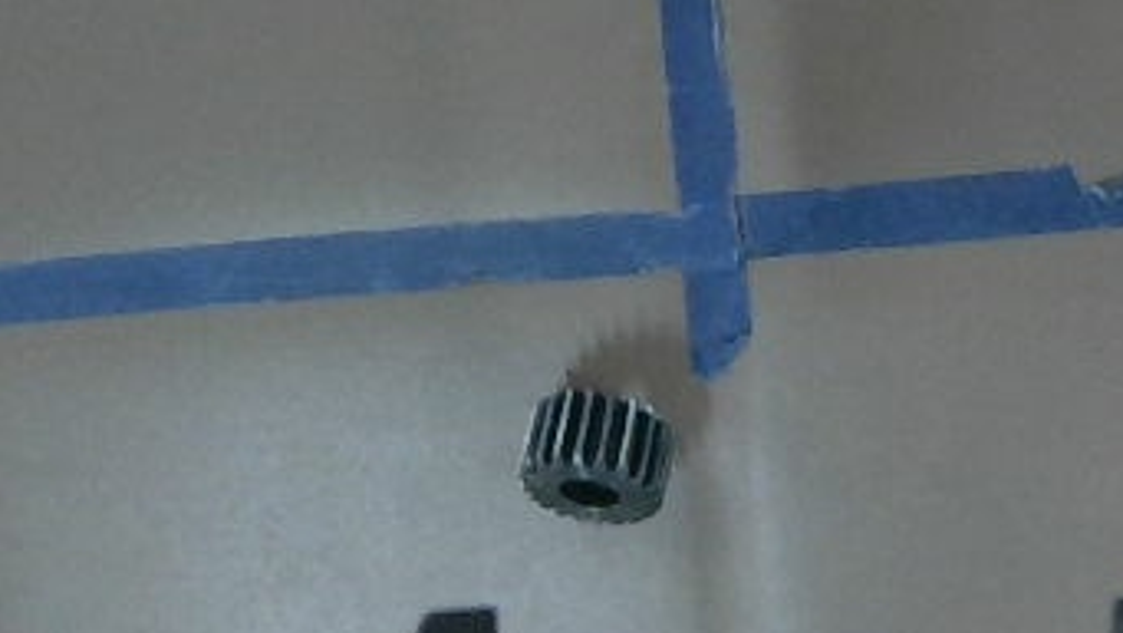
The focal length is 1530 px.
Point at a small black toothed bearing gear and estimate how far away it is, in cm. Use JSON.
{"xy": [597, 456], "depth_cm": 22.7}
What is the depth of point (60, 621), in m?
0.25
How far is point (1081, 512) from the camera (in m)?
0.23
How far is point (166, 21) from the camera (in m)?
0.24
